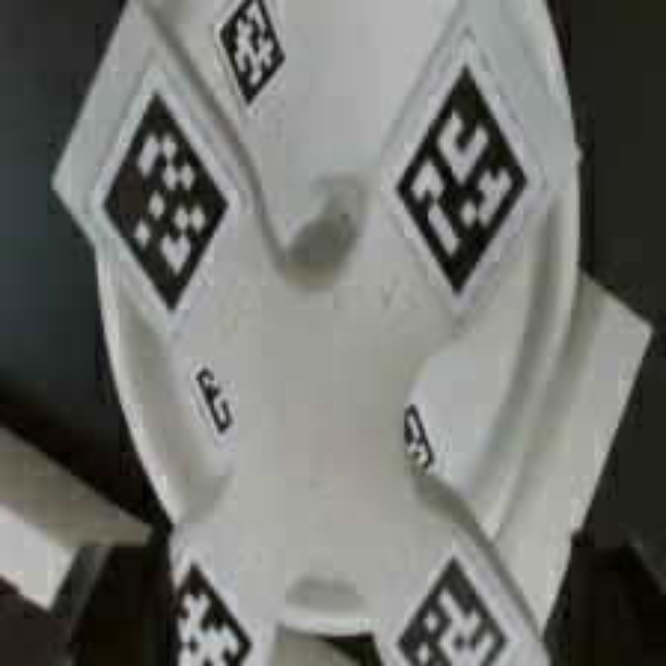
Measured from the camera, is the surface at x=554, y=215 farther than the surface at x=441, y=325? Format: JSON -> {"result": true}
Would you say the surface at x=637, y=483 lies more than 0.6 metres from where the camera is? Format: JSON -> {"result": false}
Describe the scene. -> A pale four-armed part with a black-and-white square marker on each arm sits over a rounded white piece that carries more markers. Other pale pieces lie around it on a dark surface. Dark gripper parts show at the lower left and right edges.
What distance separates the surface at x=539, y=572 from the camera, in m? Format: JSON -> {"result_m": 0.206}
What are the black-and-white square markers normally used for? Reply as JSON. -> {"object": "black-and-white square marker", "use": "helping a camera identify and locate an object"}
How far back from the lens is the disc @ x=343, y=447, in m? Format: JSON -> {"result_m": 0.109}
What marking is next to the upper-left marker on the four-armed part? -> The number 46
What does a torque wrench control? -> How tightly a fastener is turned
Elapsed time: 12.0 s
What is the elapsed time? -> The elapsed time is 12.0 s.
